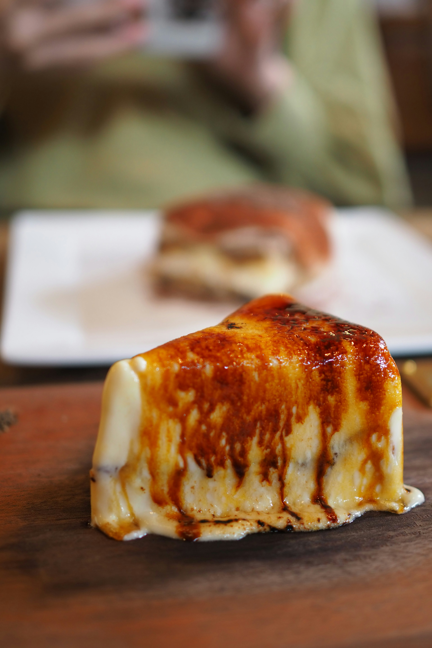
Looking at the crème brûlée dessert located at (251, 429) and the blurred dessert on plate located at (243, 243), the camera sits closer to the crème brûlée dessert.
